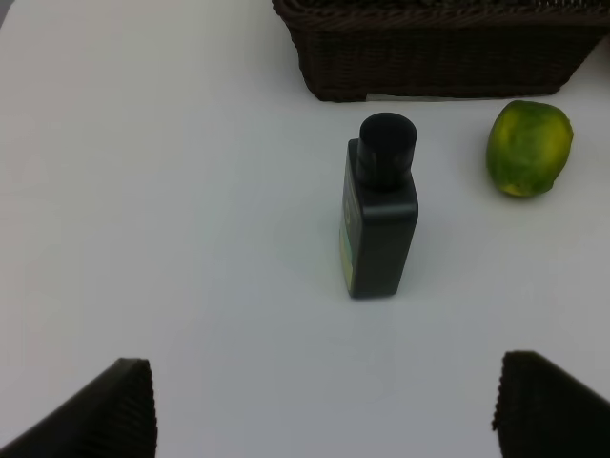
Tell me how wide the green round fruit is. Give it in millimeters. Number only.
60
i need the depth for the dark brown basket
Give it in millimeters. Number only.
474
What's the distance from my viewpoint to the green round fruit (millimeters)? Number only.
434
